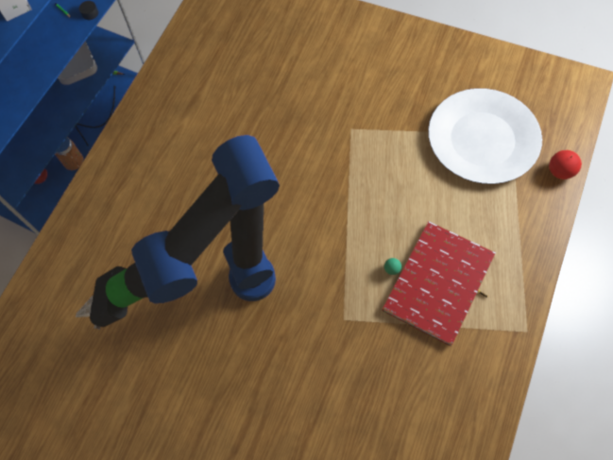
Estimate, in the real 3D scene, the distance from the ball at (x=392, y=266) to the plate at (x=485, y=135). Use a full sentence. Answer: From the ball at (x=392, y=266) to the plate at (x=485, y=135) it is 0.43 meters.
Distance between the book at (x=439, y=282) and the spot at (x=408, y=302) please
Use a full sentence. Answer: The book at (x=439, y=282) and the spot at (x=408, y=302) sit about 0.08 meters from each other.
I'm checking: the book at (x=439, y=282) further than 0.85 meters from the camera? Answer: Yes.
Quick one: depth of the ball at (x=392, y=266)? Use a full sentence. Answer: In this image, the depth of the ball at (x=392, y=266) is roughly 1.36 meters.
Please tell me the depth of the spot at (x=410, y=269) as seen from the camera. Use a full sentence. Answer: The range from the camera to the spot at (x=410, y=269) is 1.38 meters.
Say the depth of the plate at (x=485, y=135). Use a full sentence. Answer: In this image, the depth of the plate at (x=485, y=135) is roughly 1.53 meters.
